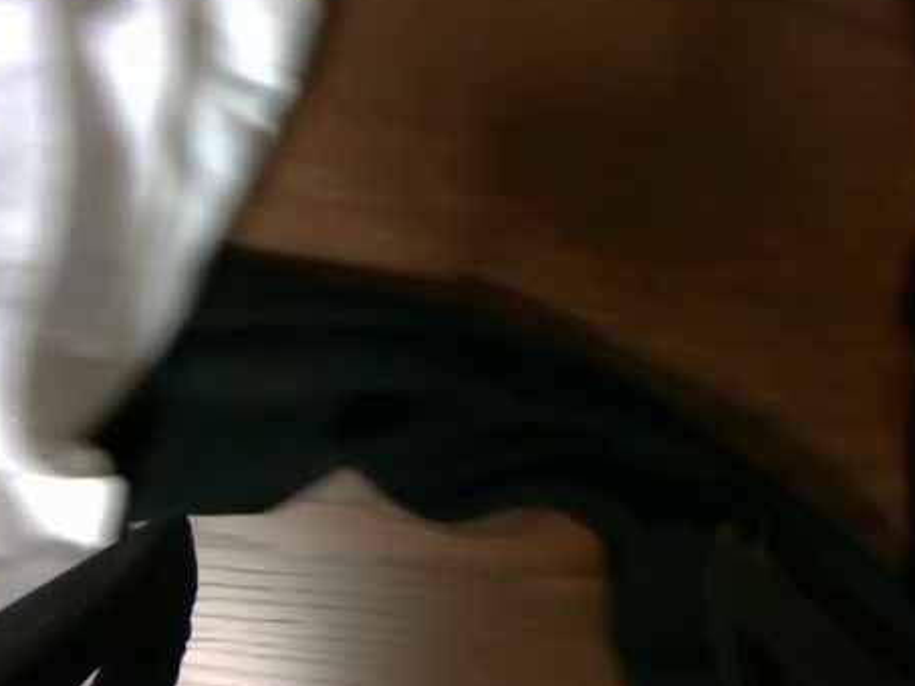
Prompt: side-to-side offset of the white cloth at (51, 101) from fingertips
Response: 120 mm left

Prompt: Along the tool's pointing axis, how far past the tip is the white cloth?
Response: 131 mm

